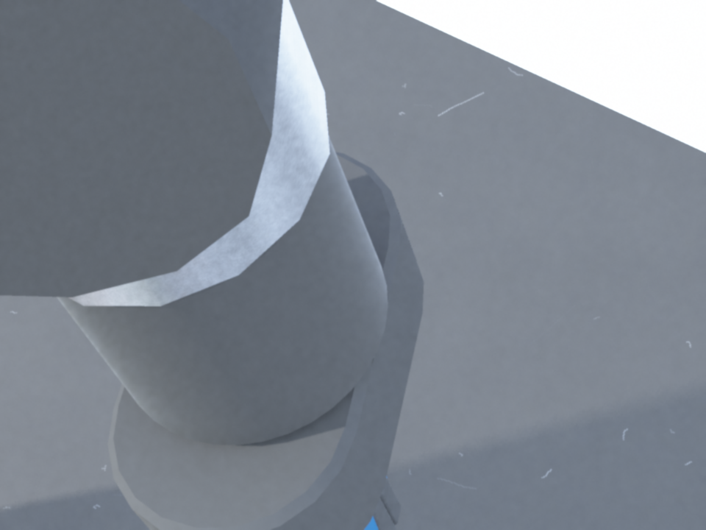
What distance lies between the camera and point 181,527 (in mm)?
312

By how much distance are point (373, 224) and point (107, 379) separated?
0.403 metres

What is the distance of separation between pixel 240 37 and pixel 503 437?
1.750ft

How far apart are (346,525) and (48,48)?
0.167 meters

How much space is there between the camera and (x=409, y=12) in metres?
1.968

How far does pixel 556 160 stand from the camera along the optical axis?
2.605 ft

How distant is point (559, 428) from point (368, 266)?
1.362 feet

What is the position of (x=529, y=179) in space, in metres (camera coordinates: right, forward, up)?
(0.093, 0.787, 0.045)

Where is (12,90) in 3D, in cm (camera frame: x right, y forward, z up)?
(-4.4, 19.4, 2.3)

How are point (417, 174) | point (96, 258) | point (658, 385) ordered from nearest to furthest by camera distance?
point (96, 258), point (658, 385), point (417, 174)

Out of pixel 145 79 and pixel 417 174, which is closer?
pixel 145 79

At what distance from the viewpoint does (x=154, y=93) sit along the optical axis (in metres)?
0.193

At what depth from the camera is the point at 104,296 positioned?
0.264 metres

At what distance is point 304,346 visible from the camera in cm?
29.5

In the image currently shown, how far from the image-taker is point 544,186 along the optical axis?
78.4cm

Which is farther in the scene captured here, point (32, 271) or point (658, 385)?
point (658, 385)

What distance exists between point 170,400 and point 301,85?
0.078 m

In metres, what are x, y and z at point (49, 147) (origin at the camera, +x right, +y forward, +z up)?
(-0.041, 0.204, 0.016)

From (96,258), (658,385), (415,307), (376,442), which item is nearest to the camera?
(96,258)

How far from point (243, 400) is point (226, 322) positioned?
0.028m

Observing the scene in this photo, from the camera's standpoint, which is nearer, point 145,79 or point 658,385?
point 145,79

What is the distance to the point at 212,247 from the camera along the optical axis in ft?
0.841

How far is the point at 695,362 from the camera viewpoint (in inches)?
28.61
